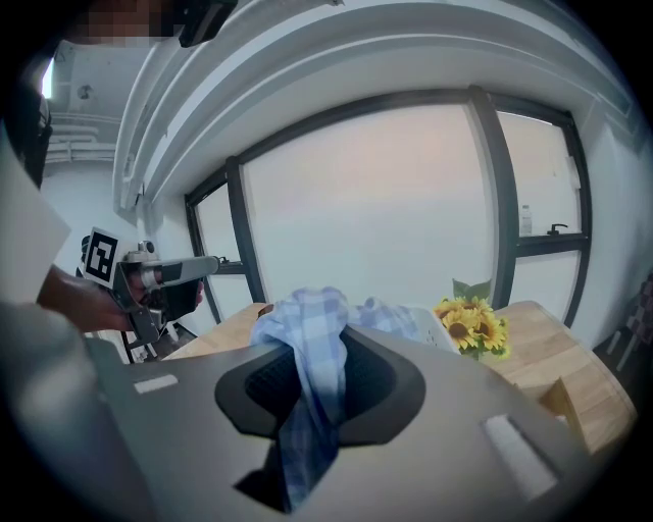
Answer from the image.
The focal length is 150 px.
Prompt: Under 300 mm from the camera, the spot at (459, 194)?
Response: No

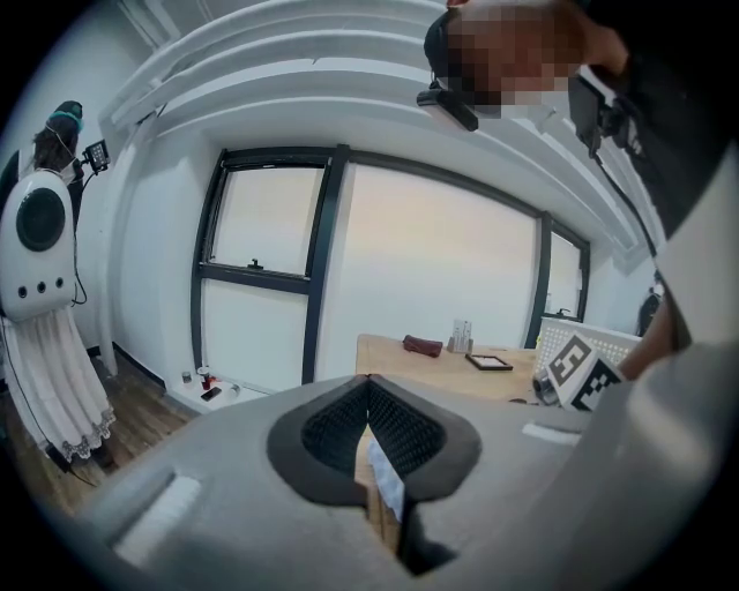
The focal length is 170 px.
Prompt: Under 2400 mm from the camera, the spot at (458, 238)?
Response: Yes

